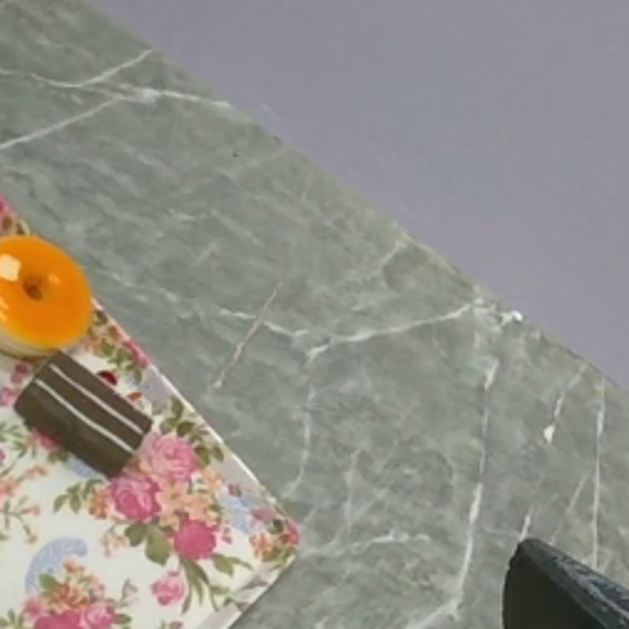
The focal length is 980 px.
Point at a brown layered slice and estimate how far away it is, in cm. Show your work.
Pixel: (65, 399)
Edges: (34, 378), (133, 452)
Span in pixels = sqrt((133 - 34)^2 + (452 - 378)^2) = 124 px
True span ≈ 6.4 cm
Depth = focal length * true span / span in pixels = 980 * 6.4 / 124 = 50.6 cm
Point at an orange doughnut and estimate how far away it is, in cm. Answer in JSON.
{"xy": [31, 309], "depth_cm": 51.5}
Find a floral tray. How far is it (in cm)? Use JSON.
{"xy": [88, 585], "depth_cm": 49.2}
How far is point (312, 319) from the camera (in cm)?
64.5
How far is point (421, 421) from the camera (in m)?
0.647
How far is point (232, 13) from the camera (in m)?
0.665
